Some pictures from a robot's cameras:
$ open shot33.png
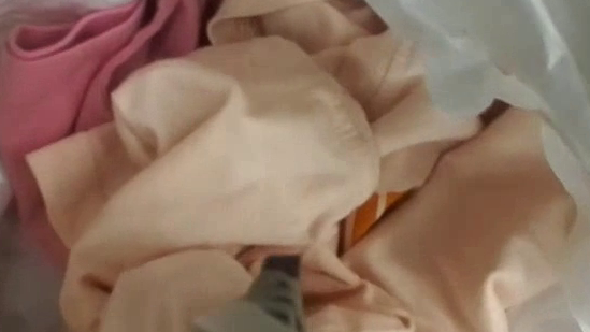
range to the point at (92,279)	26 cm
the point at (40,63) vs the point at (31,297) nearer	the point at (40,63)
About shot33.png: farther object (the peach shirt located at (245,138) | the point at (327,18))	the point at (327,18)
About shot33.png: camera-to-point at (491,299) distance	27 cm
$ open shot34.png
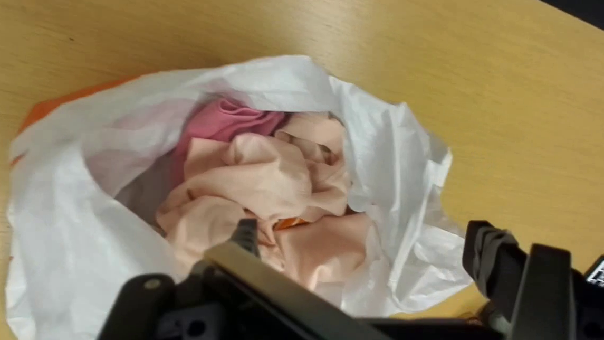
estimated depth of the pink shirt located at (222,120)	31 cm
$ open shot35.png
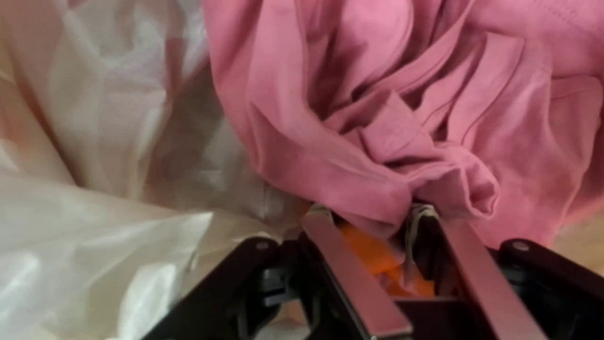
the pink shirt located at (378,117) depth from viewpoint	12 cm
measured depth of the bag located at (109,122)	14 cm
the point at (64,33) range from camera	13 cm
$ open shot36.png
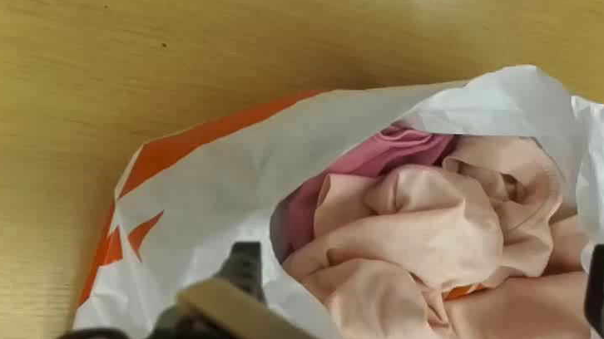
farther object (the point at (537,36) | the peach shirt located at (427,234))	the point at (537,36)
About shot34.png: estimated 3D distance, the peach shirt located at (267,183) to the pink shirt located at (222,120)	6 cm
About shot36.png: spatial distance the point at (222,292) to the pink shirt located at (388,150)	24 cm
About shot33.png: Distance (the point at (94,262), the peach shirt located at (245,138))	6 cm
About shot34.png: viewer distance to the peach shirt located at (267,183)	31 cm
